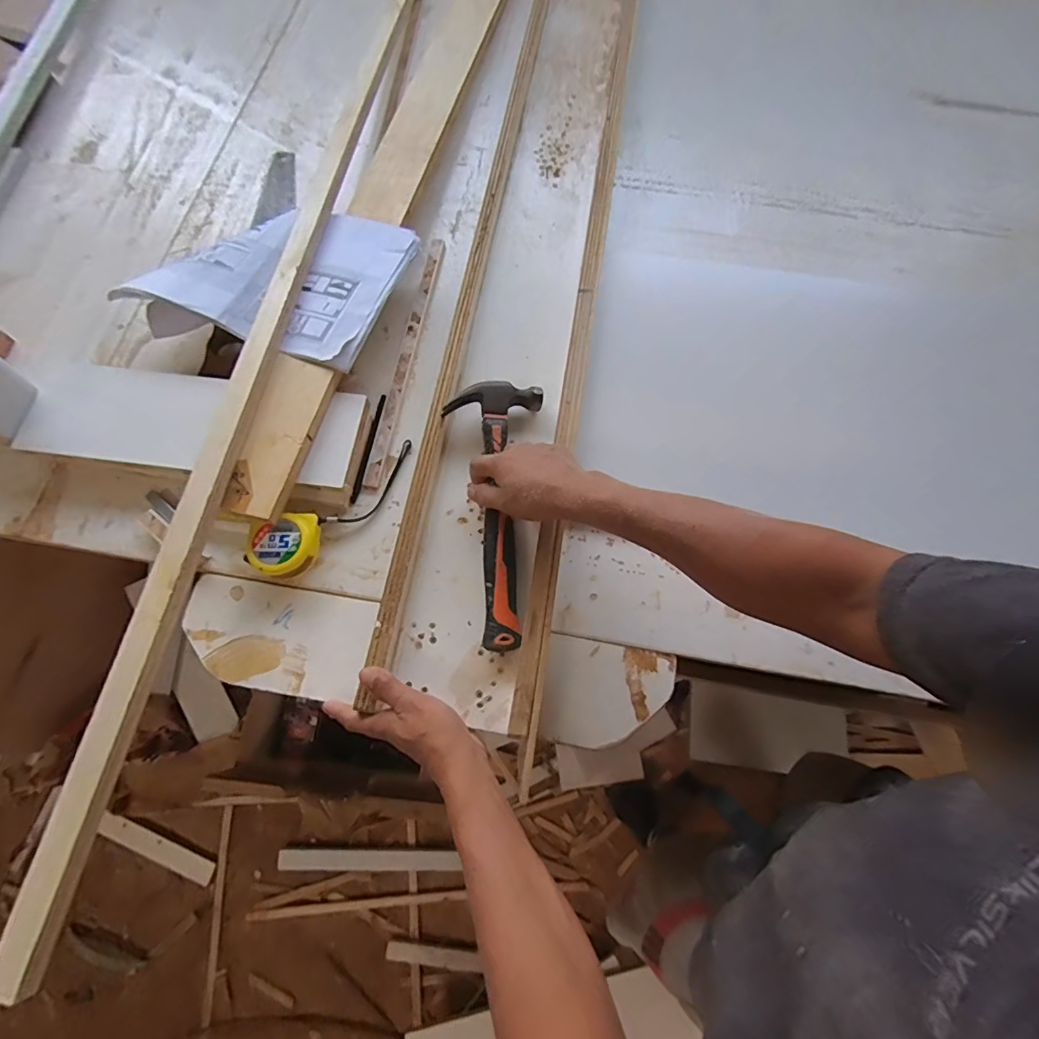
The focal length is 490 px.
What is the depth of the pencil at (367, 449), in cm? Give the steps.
Edge pixels: (383, 394), (352, 505)
True size across the view ≈ 13.0 cm
Size in pixels = √((383 − 352)² + (505 − 394)²) = 115 px
Distance from the camera = focal length × true size ÷ size in pixels = 490 × 13.0 ÷ 115 = 55.4 cm
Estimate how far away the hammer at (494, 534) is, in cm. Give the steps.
Edge pixels: (507, 381), (483, 647)
True size across the view ≈ 26.9 cm
Size in pixels = √((507 − 483)² + (647 − 381)²) = 267 px
Distance from the camera = focal length × true size ÷ size in pixels = 490 × 26.9 ÷ 267 = 49.4 cm
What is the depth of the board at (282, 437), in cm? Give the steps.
Edge pixels: (311, 363), (244, 517)
True size across the view ≈ 17.1 cm
Size in pixels = √((311 − 244)² + (517 − 363)²) = 168 px
Distance from the camera = focal length × true size ÷ size in pixels = 490 × 17.1 ÷ 168 = 49.9 cm
